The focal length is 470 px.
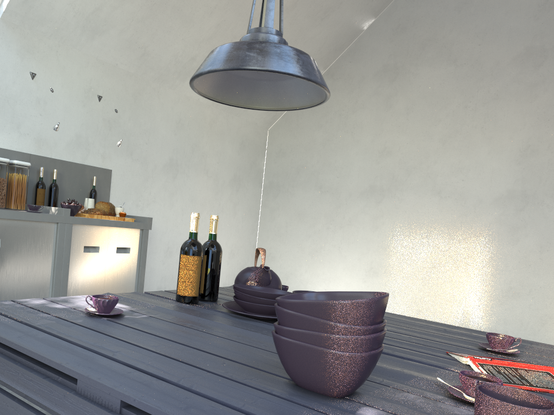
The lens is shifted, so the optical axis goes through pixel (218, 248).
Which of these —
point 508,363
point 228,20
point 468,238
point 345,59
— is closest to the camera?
point 508,363

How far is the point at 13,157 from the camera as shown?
343 centimetres

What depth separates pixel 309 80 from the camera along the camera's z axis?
4.21ft

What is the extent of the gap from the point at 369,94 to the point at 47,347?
5.00m

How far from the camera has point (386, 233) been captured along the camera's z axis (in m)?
5.04

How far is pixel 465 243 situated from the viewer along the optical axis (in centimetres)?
457

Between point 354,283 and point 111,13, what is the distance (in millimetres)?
3578

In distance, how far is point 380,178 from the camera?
510cm

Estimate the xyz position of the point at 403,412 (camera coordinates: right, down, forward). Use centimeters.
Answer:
(34, 31, 88)

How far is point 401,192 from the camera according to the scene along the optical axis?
16.3 ft

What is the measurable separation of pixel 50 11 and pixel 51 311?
282 cm

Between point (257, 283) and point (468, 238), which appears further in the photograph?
point (468, 238)

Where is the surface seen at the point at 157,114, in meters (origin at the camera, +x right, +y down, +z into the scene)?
(-0.56, -1.27, 4.50)

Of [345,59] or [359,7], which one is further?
[345,59]

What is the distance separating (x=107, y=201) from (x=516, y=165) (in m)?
3.72

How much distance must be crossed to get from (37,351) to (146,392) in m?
0.31

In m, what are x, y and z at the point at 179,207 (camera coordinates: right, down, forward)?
(-0.40, -0.42, 4.86)

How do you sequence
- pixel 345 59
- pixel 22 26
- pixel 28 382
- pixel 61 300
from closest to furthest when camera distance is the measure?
pixel 28 382, pixel 61 300, pixel 22 26, pixel 345 59

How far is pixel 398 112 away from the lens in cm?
500

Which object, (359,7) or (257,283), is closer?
(257,283)

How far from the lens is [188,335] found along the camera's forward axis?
4.24 ft

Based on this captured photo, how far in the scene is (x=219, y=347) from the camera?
3.96 feet

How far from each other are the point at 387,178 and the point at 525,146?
1.26 metres
